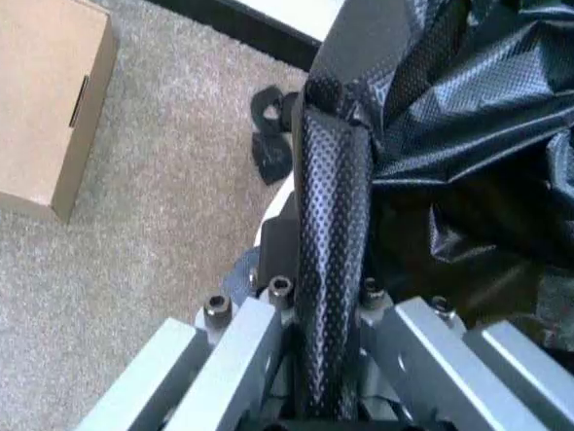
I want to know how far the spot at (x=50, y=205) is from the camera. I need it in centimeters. 30.1
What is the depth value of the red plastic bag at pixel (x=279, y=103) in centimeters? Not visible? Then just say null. null
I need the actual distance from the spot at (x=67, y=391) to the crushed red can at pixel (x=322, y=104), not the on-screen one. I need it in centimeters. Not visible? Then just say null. null
